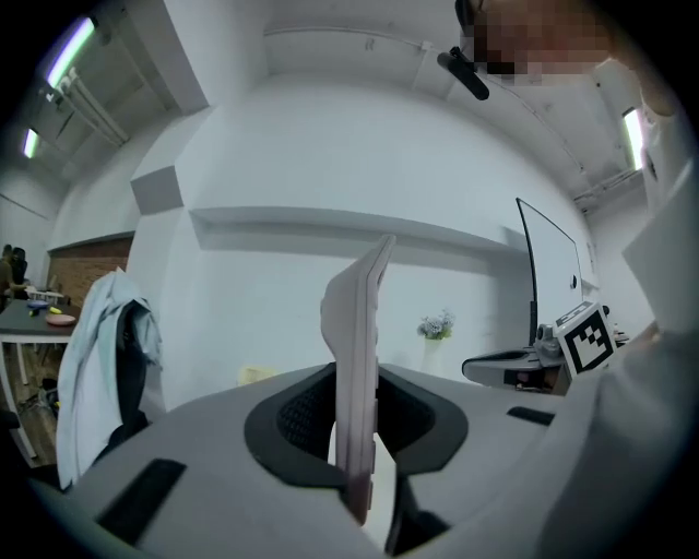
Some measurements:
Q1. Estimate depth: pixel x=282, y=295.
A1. Roughly 0.719 metres

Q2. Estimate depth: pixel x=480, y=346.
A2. Roughly 0.793 metres

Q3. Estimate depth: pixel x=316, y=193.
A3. Roughly 0.650 metres

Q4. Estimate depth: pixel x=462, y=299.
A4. Roughly 0.826 metres

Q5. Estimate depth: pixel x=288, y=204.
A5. Roughly 0.628 metres

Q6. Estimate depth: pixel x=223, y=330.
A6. Roughly 0.652 metres

